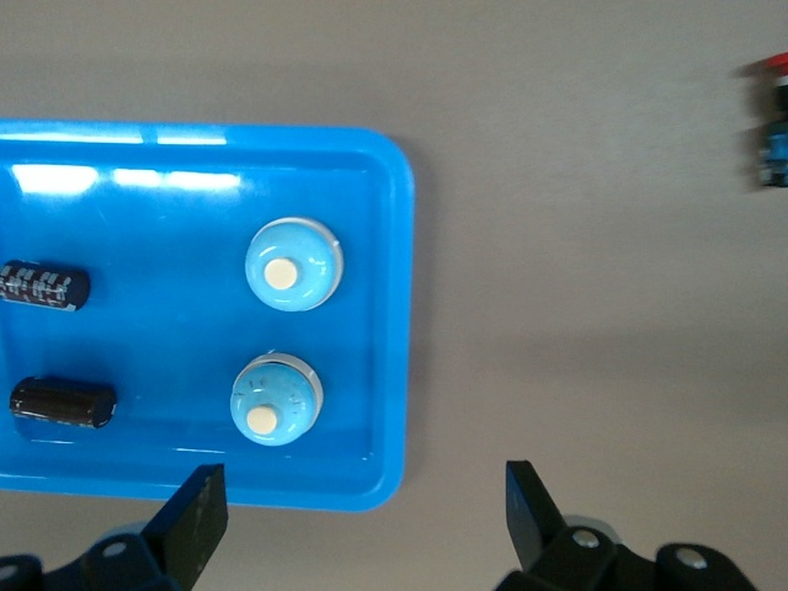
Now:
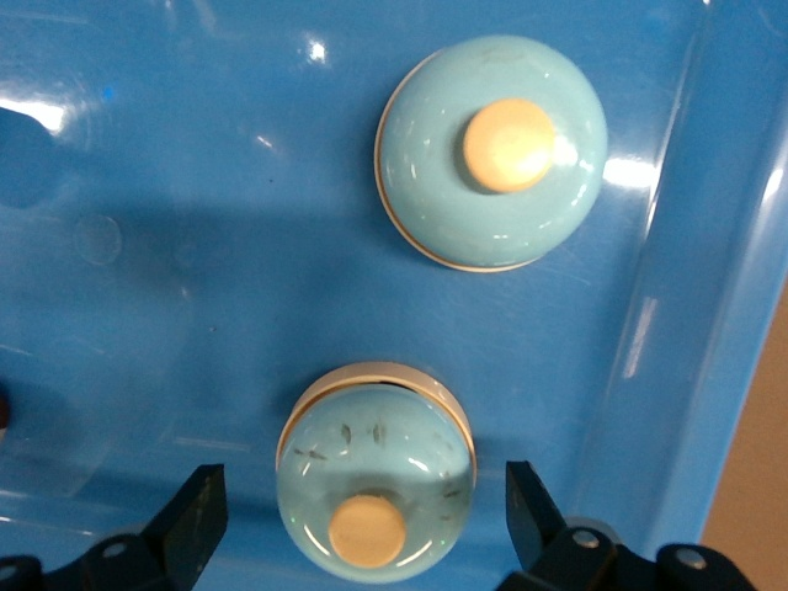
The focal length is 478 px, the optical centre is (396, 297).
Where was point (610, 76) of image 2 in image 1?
[343, 218]
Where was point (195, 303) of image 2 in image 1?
[188, 338]
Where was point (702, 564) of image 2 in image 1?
on the gripper
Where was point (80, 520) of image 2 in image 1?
[154, 442]
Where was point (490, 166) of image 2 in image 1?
[273, 282]
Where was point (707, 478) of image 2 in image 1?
[400, 384]
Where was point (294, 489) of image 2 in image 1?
[235, 408]
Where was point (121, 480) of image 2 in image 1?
[169, 422]
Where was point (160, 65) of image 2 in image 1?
[156, 241]
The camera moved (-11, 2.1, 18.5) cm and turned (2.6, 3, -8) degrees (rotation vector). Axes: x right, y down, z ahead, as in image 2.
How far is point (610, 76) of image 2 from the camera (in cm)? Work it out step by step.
Same point in image 1: (343, 218)
Lens distortion: small
With the camera's turn undone = (343, 218) rotated by (-2.6, -3, 8) degrees = (328, 231)
Parallax in x = 328 - 610 = -282 px
Pixels from centre = 328 - 396 = -68 px
Depth = (focal length · move right - pixels from centre · move ahead) / parallax = (478 · (-11) - (-68) · 18.5) / (-282) = (-5258 - (-1258)) / (-282) = -4000 / (-282) = 14.2 cm
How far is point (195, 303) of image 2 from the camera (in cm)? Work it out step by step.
Same point in image 1: (188, 338)
Lens distortion: small
With the camera's turn undone = (188, 338) rotated by (-2.6, -3, 8) degrees = (151, 329)
Parallax in x = 151 - 195 = -44 px
Pixels from centre = 151 - 396 = -245 px
Depth = (focal length · move right - pixels from centre · move ahead) / parallax = (478 · (-11) - (-245) · 18.5) / (-44) = (-5258 - (-4532.5)) / (-44) = -725.5 / (-44) = 16.5 cm
